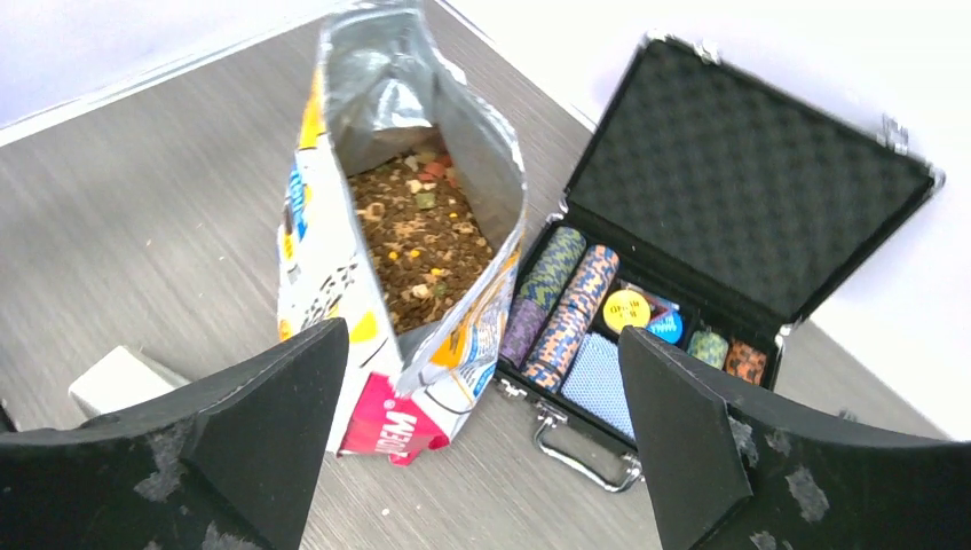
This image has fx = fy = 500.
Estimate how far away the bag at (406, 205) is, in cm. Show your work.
Physical size ≈ 30.4 cm
Edge pixels: (355, 452), (439, 52)
Apparent size = √((439 − 355)² + (452 − 52)²) = 409 px
Depth = focal length × physical size ÷ apparent size = 500 × 30.4 ÷ 409 = 37.2 cm
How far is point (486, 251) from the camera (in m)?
0.421
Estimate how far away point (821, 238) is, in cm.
50.4
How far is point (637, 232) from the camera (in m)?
0.573
